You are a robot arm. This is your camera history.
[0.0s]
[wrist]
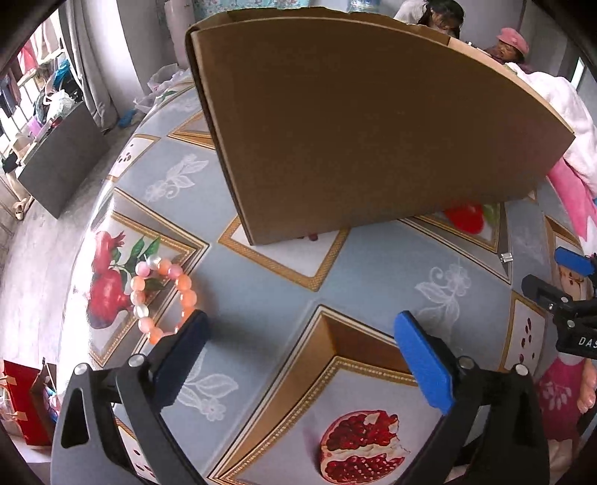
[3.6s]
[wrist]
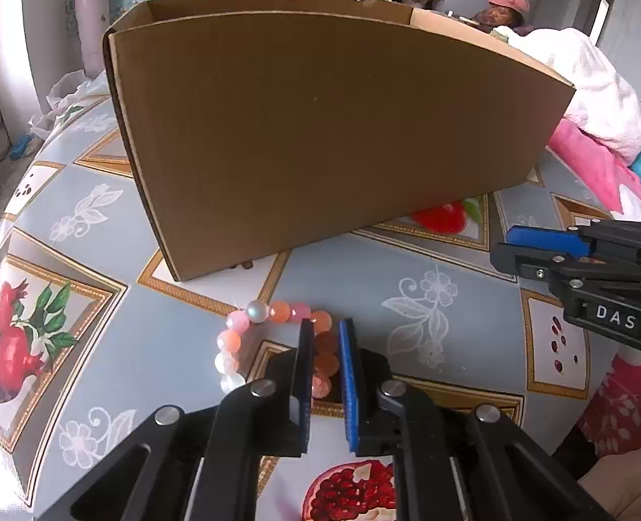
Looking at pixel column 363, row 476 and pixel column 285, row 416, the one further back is pixel column 363, row 476.
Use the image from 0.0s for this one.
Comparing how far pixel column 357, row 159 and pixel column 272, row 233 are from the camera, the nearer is pixel column 357, row 159.
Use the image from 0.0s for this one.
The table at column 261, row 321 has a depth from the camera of 11.3 centimetres.
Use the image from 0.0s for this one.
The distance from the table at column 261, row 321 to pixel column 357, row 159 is 8.9 centimetres.
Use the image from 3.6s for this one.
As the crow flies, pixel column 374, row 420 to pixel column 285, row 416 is 2.3 centimetres.
